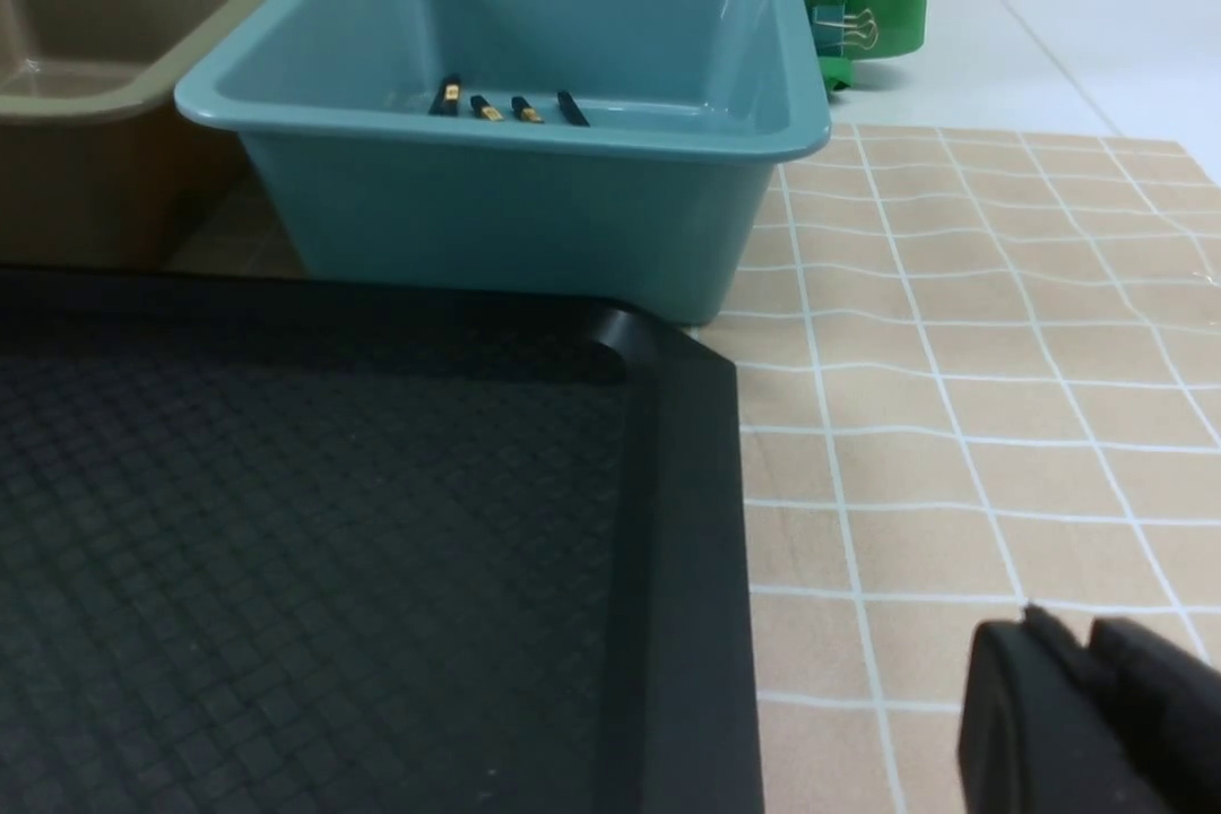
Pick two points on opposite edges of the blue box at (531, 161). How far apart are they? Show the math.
Physical size: about 19.3 cm
Opposite edges: (252, 161), (784, 161)
Apparent size = 784 - 252 = 532 px
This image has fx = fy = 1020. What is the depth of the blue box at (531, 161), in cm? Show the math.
Distance = focal length * physical size / apparent size = 1020 * 19.3 / 532 = 37.0 cm
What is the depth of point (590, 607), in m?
0.304
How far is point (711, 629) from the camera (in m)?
0.265
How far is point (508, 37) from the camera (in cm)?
60.4
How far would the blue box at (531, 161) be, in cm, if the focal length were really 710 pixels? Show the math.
Distance = focal length * physical size / apparent size = 710 * 19.3 / 532 = 25.8 cm
